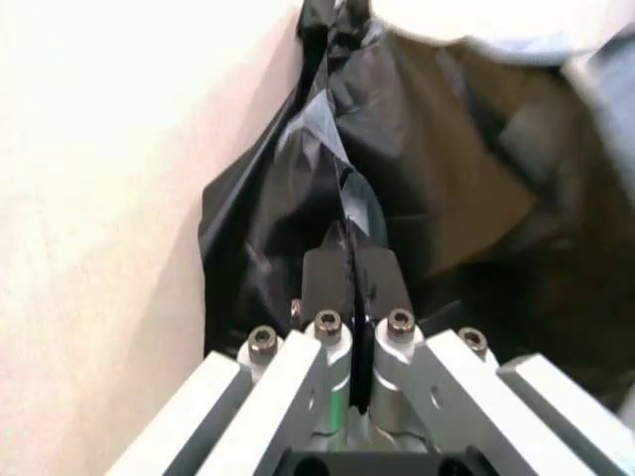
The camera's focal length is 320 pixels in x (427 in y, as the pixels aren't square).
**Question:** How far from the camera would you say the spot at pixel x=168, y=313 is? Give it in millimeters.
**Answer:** 339 mm from the camera.

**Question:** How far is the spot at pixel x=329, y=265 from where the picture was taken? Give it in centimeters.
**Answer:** I'd estimate 12.1 cm.

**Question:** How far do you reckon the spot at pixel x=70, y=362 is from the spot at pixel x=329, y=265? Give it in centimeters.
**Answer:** My estimate is 31.7 cm.

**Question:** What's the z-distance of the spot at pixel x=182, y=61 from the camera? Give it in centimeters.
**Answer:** 28.0 cm from the camera.

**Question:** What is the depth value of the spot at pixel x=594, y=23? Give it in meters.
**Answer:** About 0.552 m.

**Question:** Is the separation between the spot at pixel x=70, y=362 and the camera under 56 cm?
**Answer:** Yes.

